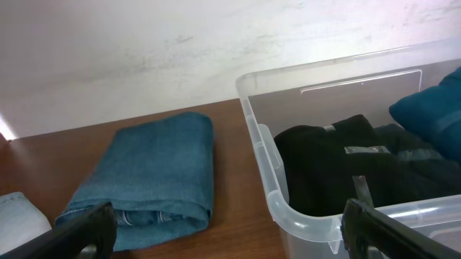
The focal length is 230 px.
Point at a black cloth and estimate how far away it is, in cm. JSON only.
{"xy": [320, 167], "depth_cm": 24.8}
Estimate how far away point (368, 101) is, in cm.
38.0
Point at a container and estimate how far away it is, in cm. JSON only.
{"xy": [314, 93], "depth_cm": 36.9}
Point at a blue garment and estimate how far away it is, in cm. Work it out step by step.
Location: (153, 175)
Endpoints: (68, 205), (212, 167)
Size in the image = √((212 - 68)² + (205 - 167)²) = 149 px
True size ≈ 19.1 cm
Depth = focal length × true size / size in the image = 230 × 19.1 / 149 = 29.5 cm
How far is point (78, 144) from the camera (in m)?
0.55
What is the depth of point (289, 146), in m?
0.30
